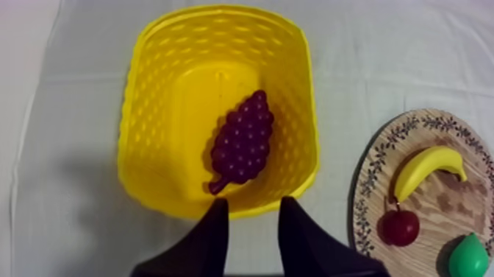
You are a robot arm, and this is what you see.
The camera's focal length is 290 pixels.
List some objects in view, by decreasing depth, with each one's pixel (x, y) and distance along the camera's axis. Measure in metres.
1. yellow plastic basket: [190, 67], 0.392 m
2. round wooden plate: [448, 209], 0.361 m
3. yellow toy banana: [432, 158], 0.343 m
4. purple toy grape bunch: [240, 150], 0.332 m
5. red toy cherry: [400, 228], 0.316 m

